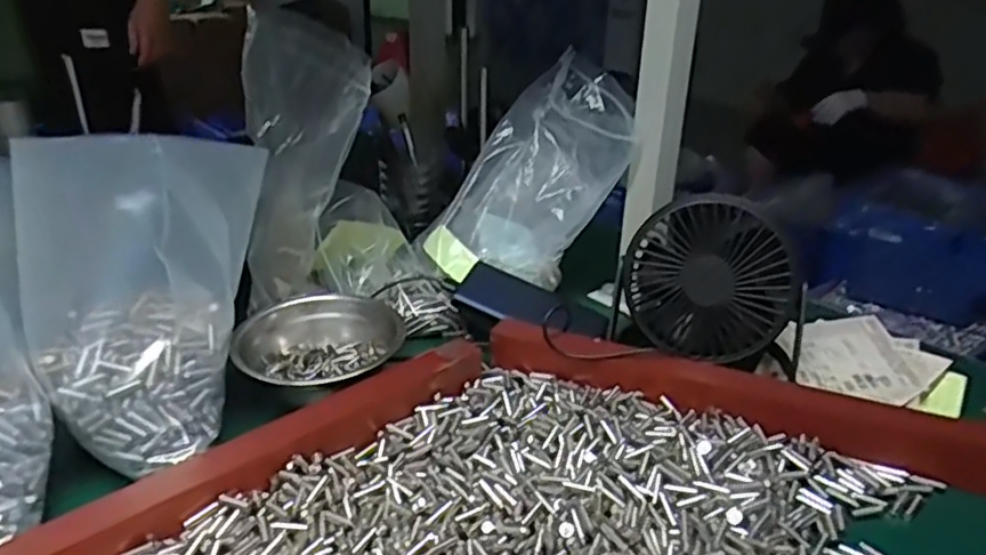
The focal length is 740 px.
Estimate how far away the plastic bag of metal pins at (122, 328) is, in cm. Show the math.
Edges: (137, 134), (137, 478)
True size ≈ 23.6 cm
Apparent size = 478 − 134 = 344 px
Depth = focal length × true size / apparent size = 740 × 23.6 / 344 = 50.8 cm
